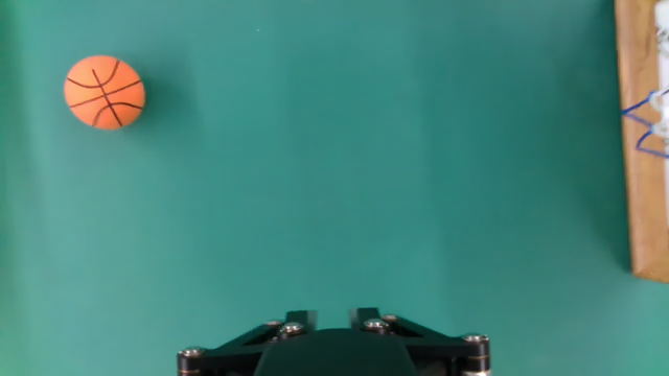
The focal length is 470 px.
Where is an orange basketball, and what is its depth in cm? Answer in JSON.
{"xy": [106, 95], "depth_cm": 38.1}
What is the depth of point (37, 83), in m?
0.438
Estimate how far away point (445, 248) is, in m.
0.429
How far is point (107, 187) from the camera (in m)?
0.440
